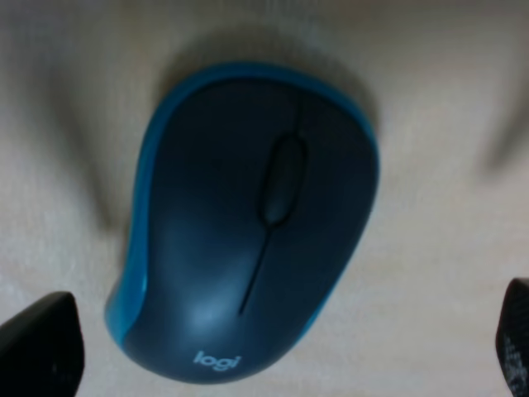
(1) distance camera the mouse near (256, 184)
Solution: 106 millimeters
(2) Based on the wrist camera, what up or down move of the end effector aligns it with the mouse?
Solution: Up 38 millimeters
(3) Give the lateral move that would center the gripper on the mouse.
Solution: Left 6 millimeters
